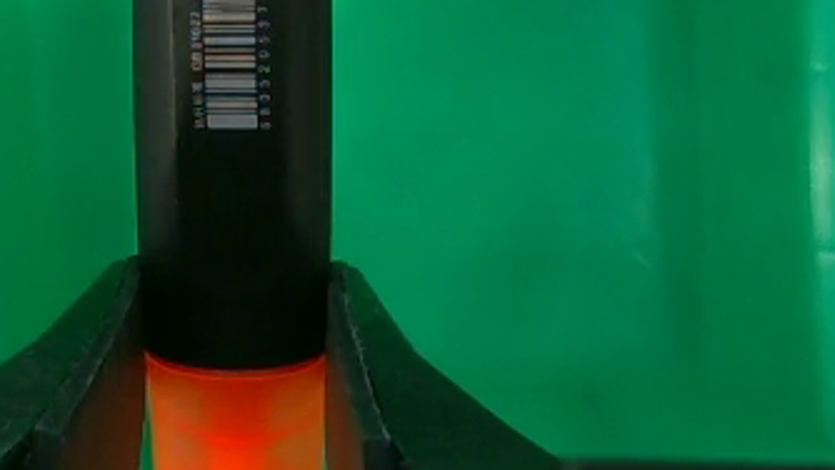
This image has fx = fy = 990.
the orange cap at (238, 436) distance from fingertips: 2.3 cm
